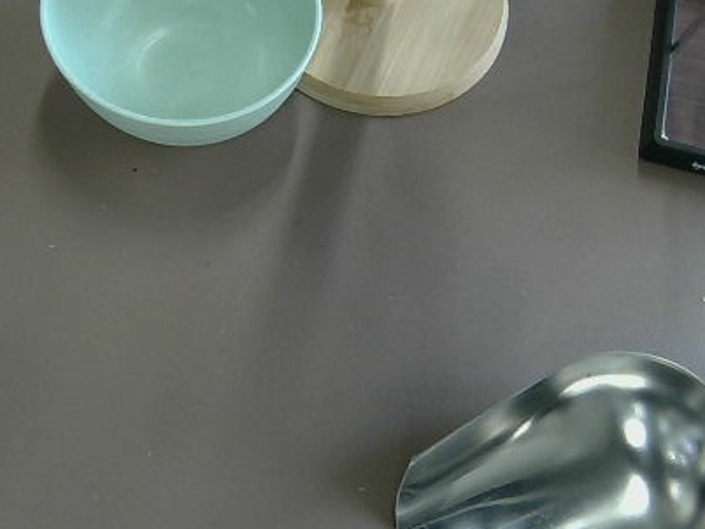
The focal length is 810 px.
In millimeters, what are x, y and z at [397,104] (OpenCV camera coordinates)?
(24, -87, 447)

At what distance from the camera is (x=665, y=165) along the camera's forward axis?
463 millimetres

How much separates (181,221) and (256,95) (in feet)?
0.247

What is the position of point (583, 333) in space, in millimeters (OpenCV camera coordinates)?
(116, 35, 419)

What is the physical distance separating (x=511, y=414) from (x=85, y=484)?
0.195 m

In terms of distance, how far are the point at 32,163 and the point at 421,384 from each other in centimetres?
22.9

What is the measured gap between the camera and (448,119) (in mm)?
456

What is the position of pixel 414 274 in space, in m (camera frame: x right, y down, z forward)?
(0.032, 0.005, 0.419)

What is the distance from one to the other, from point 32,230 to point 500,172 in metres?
0.248

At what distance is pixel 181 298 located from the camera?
1.302ft

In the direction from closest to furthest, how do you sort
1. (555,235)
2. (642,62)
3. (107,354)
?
(107,354) → (555,235) → (642,62)

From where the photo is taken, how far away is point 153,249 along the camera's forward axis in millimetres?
404

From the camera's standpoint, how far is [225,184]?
42.3cm

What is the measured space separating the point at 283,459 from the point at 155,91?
0.204 m

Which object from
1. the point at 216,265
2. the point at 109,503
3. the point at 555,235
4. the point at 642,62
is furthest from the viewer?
the point at 642,62

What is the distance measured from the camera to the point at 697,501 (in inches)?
14.14

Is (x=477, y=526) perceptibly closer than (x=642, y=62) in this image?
Yes

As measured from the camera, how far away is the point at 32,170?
1.350 ft

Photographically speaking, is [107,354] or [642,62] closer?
[107,354]

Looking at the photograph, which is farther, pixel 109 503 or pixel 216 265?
pixel 216 265

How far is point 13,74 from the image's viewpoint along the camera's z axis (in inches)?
16.99

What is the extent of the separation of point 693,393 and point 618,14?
244mm

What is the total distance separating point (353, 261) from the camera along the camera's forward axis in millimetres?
416
